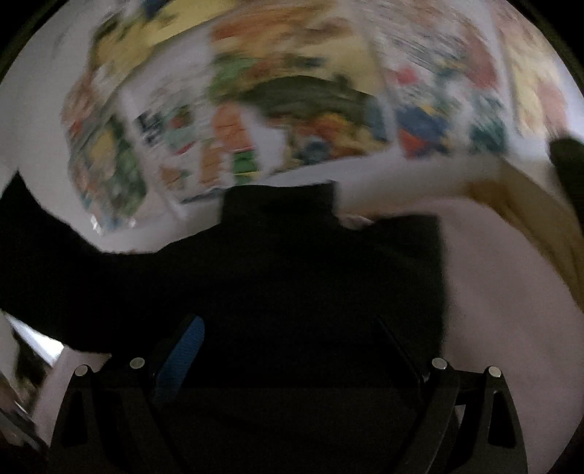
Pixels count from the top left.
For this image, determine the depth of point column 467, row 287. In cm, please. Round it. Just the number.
18
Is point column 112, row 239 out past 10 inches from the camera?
Yes.
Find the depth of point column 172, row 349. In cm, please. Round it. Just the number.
8
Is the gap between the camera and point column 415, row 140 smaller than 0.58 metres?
Yes.
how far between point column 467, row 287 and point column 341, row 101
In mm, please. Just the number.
335
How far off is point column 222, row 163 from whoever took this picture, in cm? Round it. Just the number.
42
